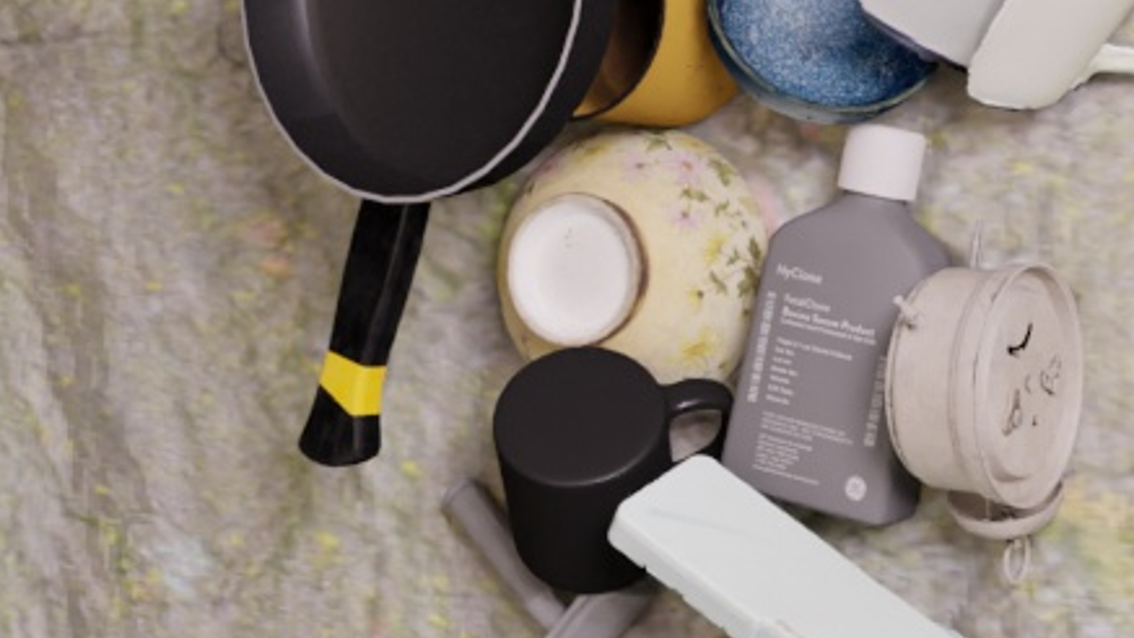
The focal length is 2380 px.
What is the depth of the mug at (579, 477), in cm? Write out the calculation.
Edge pixels: (609, 349), (609, 593)
Real span: about 11.3 cm
Span in the image = 593 - 349 = 244 px
Distance = focal length * real span / span in the image = 2380 * 11.3 / 244 = 110.2 cm
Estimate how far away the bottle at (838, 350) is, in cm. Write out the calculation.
Edge pixels: (899, 126), (810, 513)
Real span: about 18.1 cm
Span in the image = sqrt((899 - 810)^2 + (513 - 126)^2) = 397 px
Distance = focal length * real span / span in the image = 2380 * 18.1 / 397 = 108.5 cm
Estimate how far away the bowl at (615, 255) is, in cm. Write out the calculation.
Edge pixels: (496, 251), (766, 251)
Real span: about 12.7 cm
Span in the image = 766 - 496 = 270 px
Distance = focal length * real span / span in the image = 2380 * 12.7 / 270 = 111.9 cm
